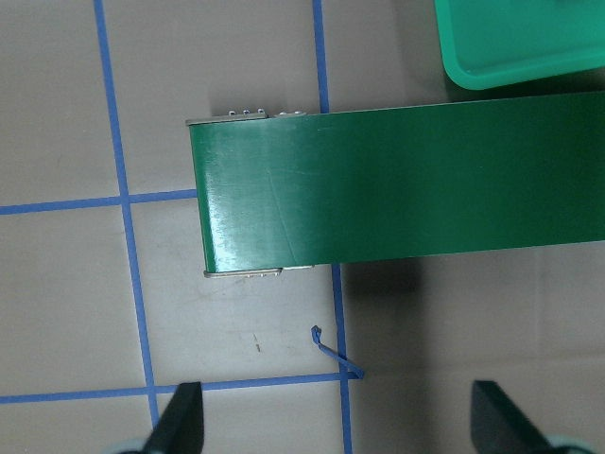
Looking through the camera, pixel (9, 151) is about 50.4 cm away.
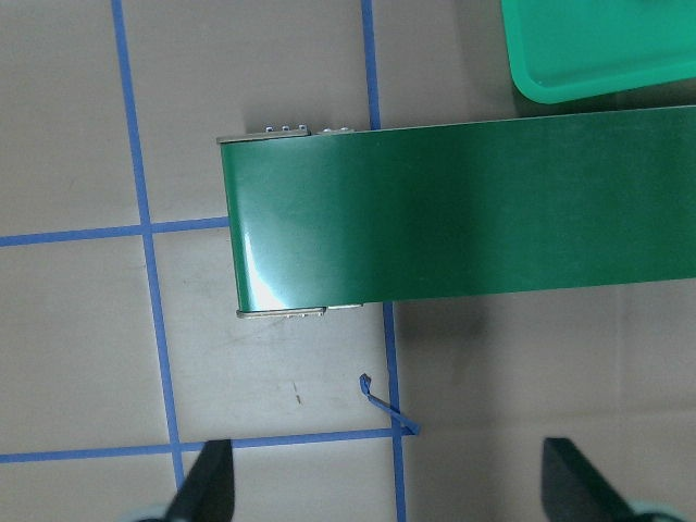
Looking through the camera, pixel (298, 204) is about 43.6 cm away.
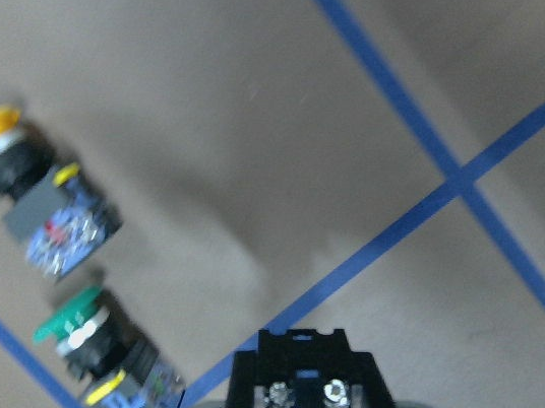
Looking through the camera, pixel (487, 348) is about 25.5 cm away.
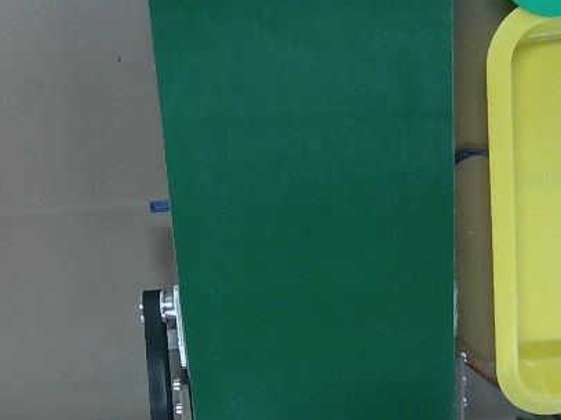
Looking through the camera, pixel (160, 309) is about 36.3 cm away.
